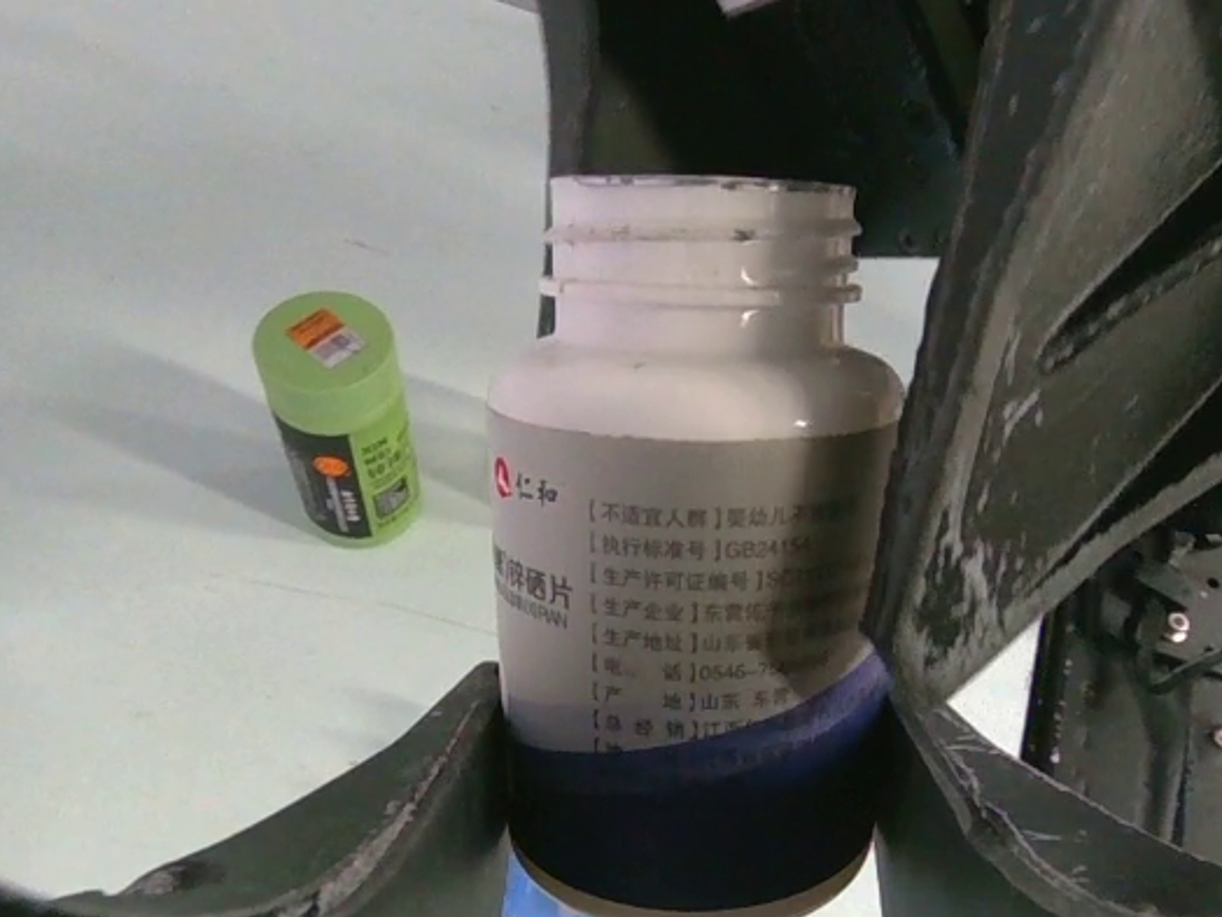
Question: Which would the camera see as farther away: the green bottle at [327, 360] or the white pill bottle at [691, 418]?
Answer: The green bottle sits farther back.

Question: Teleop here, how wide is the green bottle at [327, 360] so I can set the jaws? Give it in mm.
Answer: It's about 45 millimeters across.

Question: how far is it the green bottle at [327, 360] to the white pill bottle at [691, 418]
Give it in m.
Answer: It comes to 0.298 meters.

